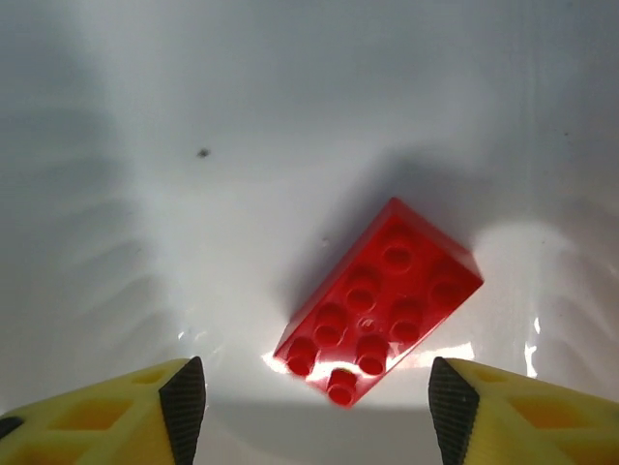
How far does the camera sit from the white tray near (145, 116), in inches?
5 in.
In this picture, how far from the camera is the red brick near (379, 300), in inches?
4 in.
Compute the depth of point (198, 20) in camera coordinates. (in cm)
11 cm.
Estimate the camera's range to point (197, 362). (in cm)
9 cm.
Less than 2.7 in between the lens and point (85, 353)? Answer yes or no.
No.
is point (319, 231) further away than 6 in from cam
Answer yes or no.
No.
